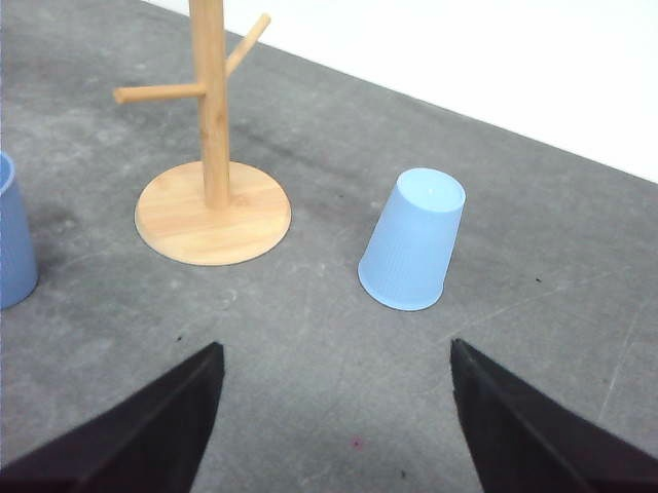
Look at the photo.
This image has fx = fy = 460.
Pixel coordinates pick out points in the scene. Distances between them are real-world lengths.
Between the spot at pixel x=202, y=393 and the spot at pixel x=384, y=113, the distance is 618 mm.
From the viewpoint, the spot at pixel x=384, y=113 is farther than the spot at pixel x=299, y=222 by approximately 187 mm.
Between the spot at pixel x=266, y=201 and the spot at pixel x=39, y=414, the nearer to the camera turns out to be the spot at pixel x=39, y=414.
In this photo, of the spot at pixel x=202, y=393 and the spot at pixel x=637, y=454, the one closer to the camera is the spot at pixel x=637, y=454.
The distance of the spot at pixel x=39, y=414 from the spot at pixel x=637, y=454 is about 354 mm.
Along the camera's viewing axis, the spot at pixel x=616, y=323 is 447 mm out.
